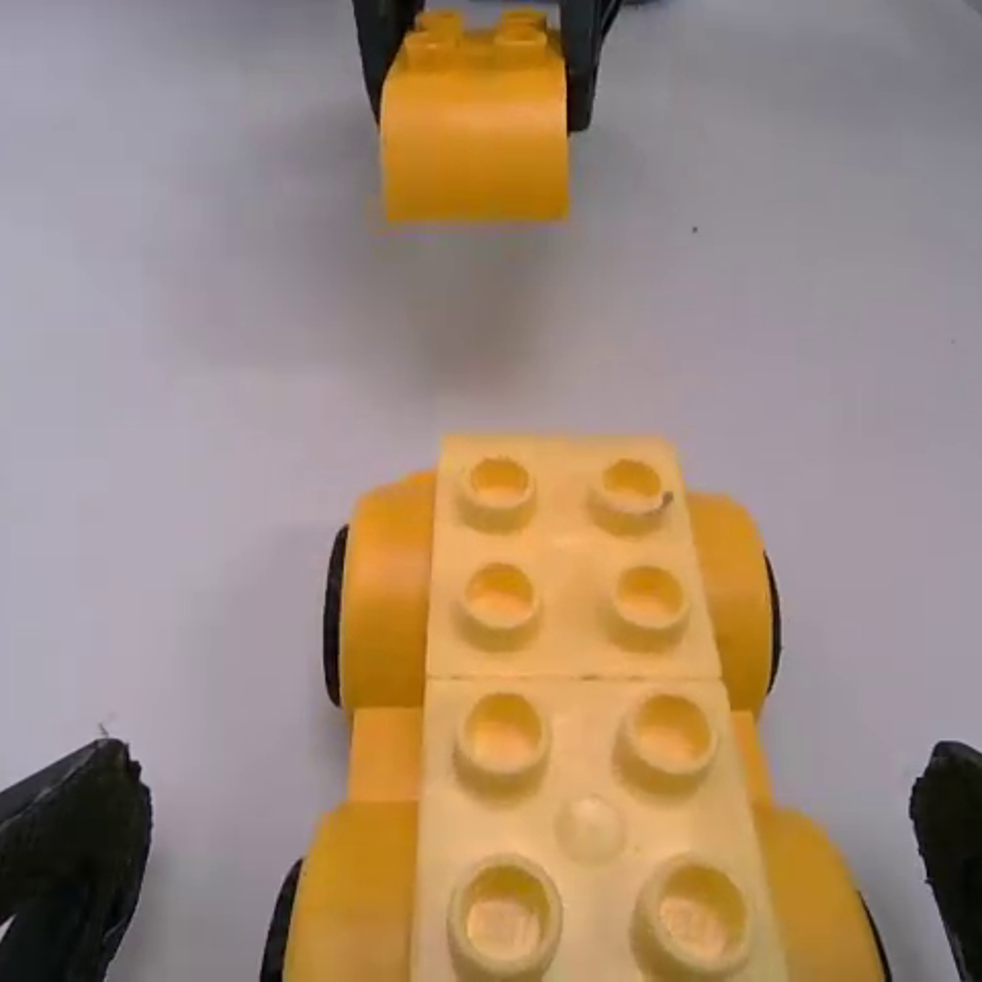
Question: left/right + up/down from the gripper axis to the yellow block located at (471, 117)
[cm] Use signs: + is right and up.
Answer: -0.9, 7.1

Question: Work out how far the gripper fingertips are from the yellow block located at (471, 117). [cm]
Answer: 10.8

